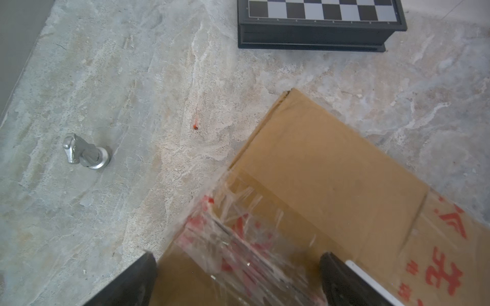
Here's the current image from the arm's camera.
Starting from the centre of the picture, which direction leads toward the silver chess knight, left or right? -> left
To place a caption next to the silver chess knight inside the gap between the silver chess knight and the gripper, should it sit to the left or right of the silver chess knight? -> right
